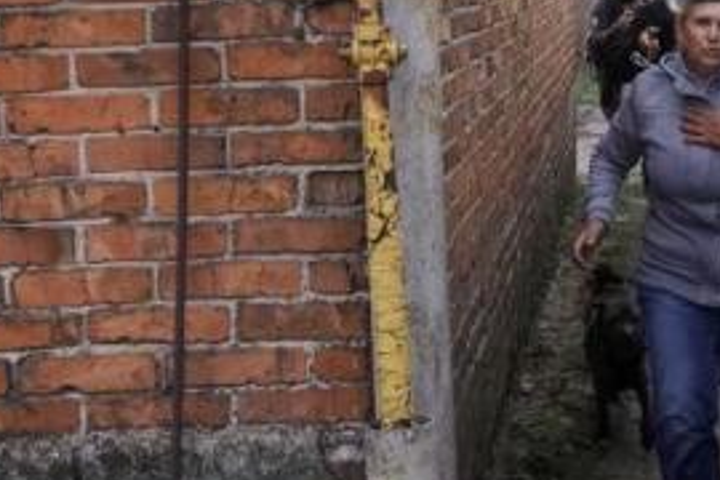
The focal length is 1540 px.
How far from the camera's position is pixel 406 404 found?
358 centimetres

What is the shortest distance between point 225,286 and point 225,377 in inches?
8.4

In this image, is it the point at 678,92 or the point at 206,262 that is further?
the point at 678,92

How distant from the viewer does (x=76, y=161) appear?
11.8 ft

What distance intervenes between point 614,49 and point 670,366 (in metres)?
3.84

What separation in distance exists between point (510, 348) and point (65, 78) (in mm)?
3569

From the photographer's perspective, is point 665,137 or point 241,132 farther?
point 665,137

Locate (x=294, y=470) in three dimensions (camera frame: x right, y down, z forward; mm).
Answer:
(-152, 540, 3677)

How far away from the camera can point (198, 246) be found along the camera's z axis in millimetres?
3616

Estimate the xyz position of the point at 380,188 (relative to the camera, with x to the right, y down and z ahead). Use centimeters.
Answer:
(5, -12, 351)

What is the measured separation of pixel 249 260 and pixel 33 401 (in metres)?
0.60

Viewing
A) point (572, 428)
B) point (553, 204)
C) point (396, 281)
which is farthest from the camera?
point (553, 204)

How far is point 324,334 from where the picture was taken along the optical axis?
364cm

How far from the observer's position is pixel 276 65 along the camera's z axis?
11.6 ft

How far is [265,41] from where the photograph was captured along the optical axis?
353cm

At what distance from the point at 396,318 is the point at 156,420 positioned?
625 millimetres

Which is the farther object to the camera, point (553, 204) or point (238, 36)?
point (553, 204)

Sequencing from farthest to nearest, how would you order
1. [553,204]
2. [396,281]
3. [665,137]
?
[553,204] → [665,137] → [396,281]

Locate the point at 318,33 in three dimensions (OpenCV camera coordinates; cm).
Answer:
(-9, -47, 353)

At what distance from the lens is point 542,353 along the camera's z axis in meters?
7.64

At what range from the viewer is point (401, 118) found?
3615mm

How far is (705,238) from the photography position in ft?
15.3

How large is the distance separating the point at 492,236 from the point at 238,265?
8.05ft
